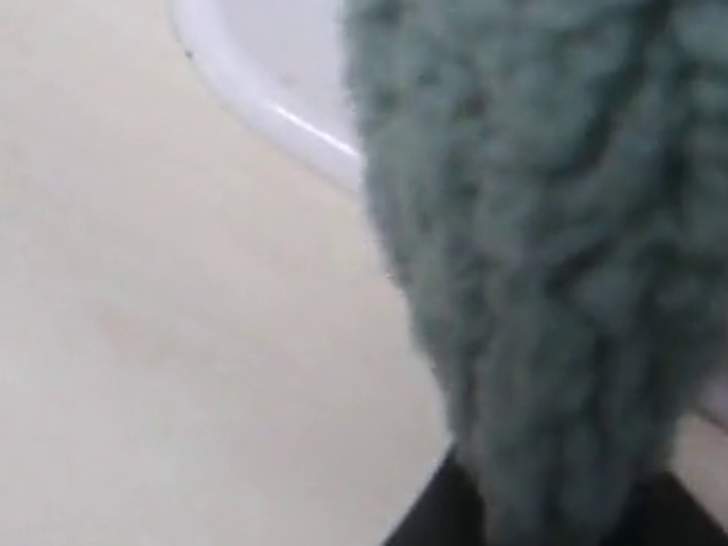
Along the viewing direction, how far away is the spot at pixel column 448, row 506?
The camera is 9.5 centimeters from the spot at pixel column 448, row 506.
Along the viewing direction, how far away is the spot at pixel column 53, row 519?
The camera is 16.6 centimeters from the spot at pixel column 53, row 519.
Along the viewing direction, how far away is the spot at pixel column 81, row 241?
The camera is 16.8 centimeters from the spot at pixel column 81, row 241.
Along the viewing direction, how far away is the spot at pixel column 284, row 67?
The camera is 15.9 centimeters from the spot at pixel column 284, row 67.
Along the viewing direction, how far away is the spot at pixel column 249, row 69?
The camera is 16.1 centimeters from the spot at pixel column 249, row 69.
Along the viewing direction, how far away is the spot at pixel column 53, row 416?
The camera is 16.7 centimeters from the spot at pixel column 53, row 416.
